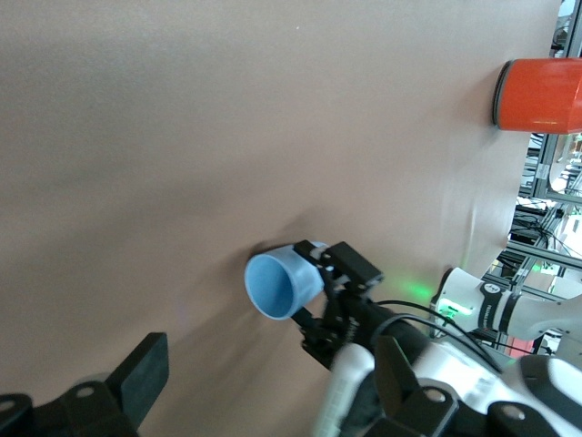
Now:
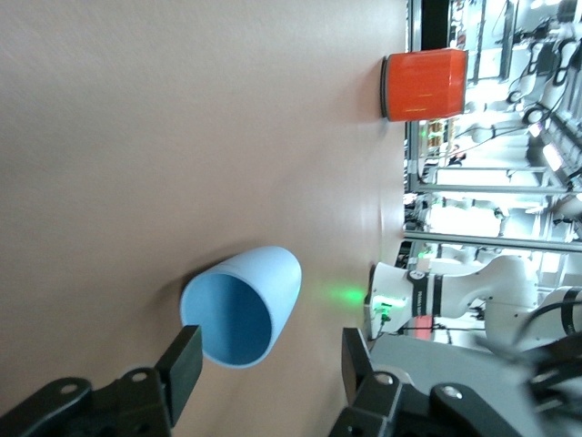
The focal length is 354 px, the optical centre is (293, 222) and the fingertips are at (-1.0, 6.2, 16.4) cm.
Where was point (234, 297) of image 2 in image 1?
[282, 280]
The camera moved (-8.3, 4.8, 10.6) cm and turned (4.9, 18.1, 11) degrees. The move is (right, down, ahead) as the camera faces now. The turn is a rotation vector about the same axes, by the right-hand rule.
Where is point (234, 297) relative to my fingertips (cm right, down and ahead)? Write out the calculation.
Match in image 1: (282, 280)
Lens distortion: small
Corrected for the turn = (282, 280) rotated by (-4.9, -18.1, -11) degrees = (180, 328)
Disparity in x = 180 − 234 = -54 px
Pixels from centre = 180 − 293 = -113 px
Depth = (focal length × move right − pixels from centre × move ahead) ÷ disparity = (354 × (-8.3) − (-113) × 10.6) ÷ (-54) = (-2938.2 − (-1197.8)) ÷ (-54) = -1740.4 ÷ (-54) = 32.2 cm
Right of the camera = (x − centre x) × depth ÷ focal length = (234 − 293) × 32.2 ÷ 354 = -5.4 cm
Down from the camera = (y − centre y) × depth ÷ focal length = (297 − 222) × 32.2 ÷ 354 = 6.8 cm
From the fingertips = (right, down, depth) − fingertips = (-5.4, 6.8, 32.2) − (-1.0, 6.2, 16.4) = (-4.4, 0.6, 15.8) cm
Between the fingers? no
